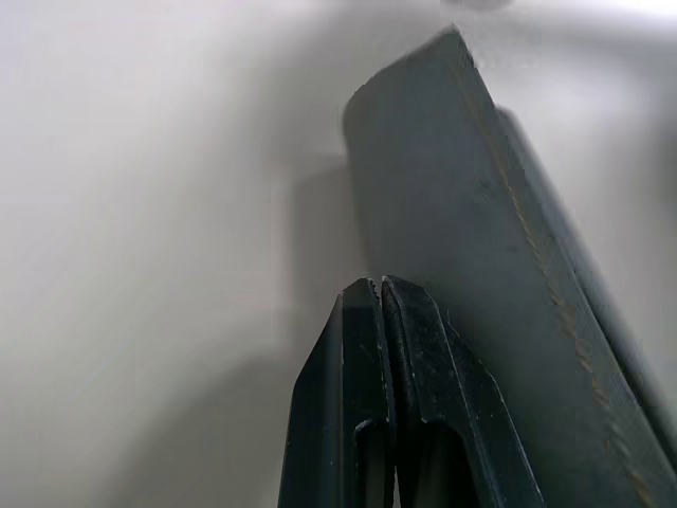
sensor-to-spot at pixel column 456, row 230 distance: 0.097 m
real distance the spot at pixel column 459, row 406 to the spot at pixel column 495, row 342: 0.023 m
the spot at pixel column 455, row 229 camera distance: 0.097 m
